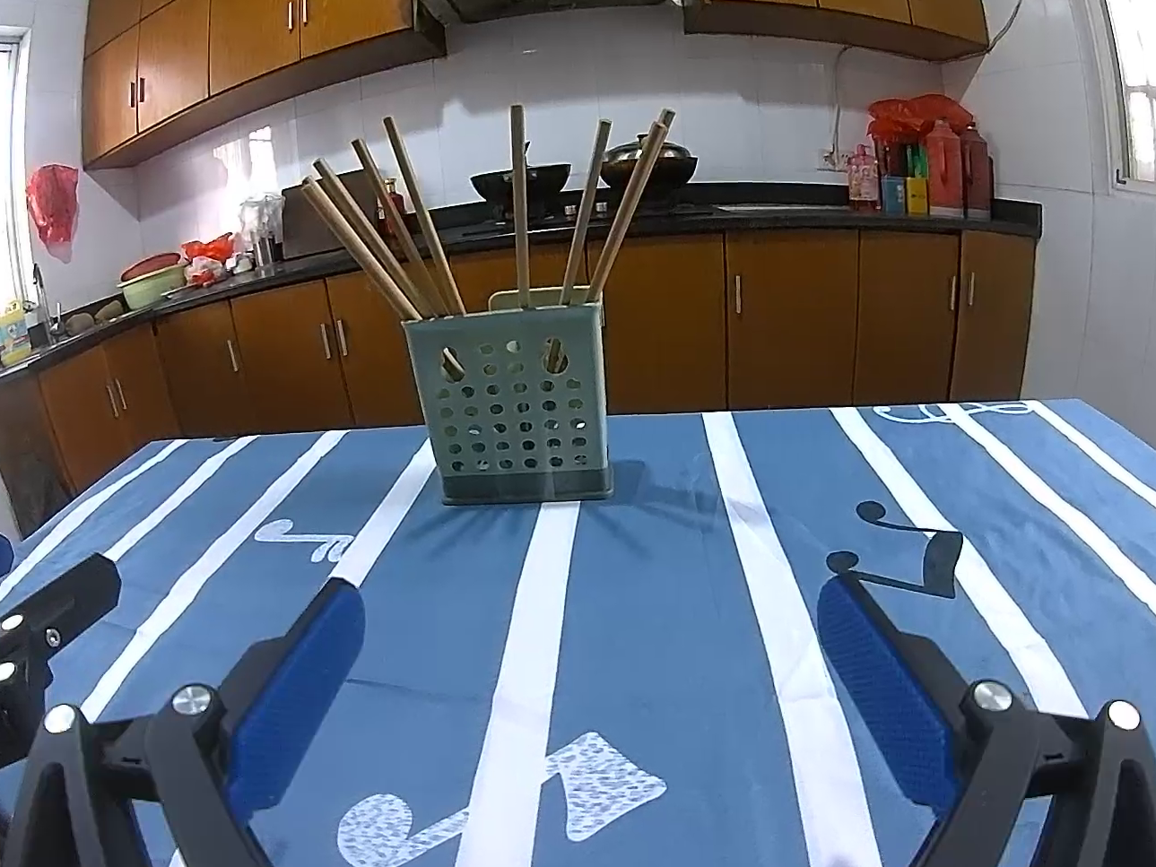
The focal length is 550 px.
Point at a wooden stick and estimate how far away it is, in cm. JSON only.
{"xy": [442, 273], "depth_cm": 32.3}
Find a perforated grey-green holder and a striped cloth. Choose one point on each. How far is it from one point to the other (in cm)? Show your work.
Perforated grey-green holder: pixel (517, 418), depth ≈ 37.1 cm
Striped cloth: pixel (592, 770), depth ≈ 19.4 cm
Difference in the image plane ≈ 15.6 cm
Depth difference = 37.1 - 19.4 = 17.7 cm
Straight-line distance = sqrt(difference in the image plane^2 + depth difference^2) = sqrt(15.6^2 + 17.7^2) = 23.6 cm
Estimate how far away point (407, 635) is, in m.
0.274
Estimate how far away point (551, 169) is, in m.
1.491
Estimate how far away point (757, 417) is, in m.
0.505
